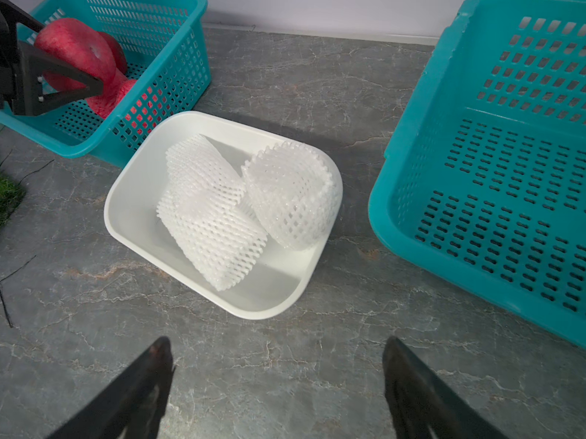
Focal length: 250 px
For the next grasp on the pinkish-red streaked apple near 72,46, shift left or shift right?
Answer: Left.
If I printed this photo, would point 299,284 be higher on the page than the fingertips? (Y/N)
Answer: Y.
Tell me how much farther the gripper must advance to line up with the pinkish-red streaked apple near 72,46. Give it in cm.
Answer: Around 27.5 cm.
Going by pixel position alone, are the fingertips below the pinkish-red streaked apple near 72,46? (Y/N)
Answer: Y.
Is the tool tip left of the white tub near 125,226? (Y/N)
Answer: N.
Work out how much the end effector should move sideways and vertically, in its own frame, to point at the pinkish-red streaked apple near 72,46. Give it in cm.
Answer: Left by 24.0 cm and up by 11.9 cm.
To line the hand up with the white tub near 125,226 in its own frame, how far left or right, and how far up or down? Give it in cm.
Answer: Left by 16.9 cm and down by 5.0 cm.
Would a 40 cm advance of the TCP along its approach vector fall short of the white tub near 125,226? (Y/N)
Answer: N.
